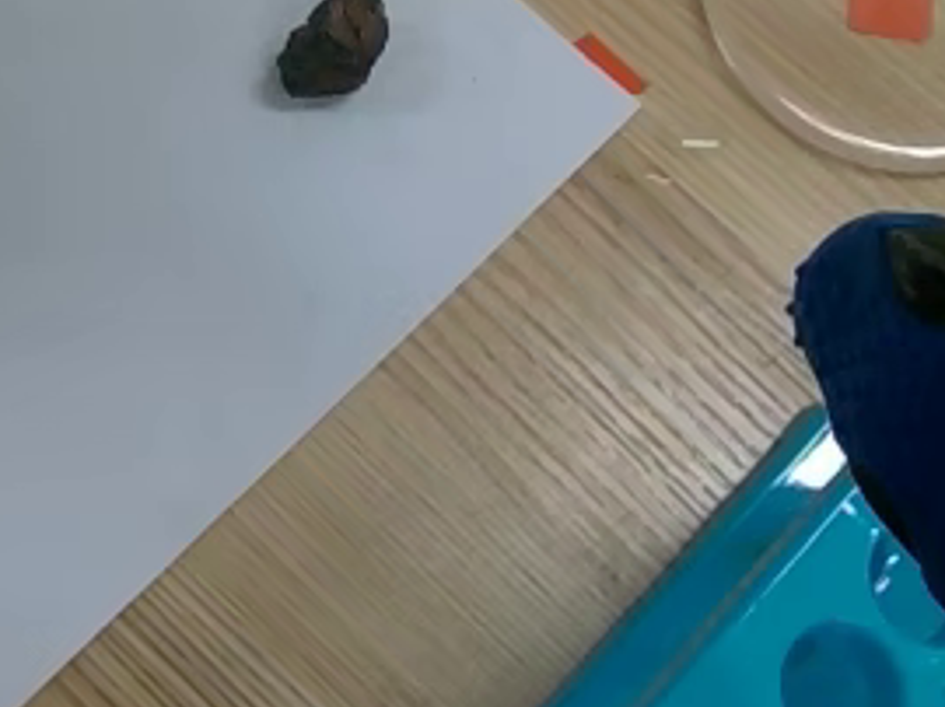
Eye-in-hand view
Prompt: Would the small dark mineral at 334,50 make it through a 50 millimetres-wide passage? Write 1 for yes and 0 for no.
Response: 1

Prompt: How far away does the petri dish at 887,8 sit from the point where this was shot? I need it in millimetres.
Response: 350 millimetres

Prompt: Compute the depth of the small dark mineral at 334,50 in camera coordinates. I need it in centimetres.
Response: 30.5 centimetres

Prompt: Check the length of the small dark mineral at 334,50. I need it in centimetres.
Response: 2.9 centimetres

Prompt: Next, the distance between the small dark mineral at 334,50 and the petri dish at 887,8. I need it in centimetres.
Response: 14.8 centimetres

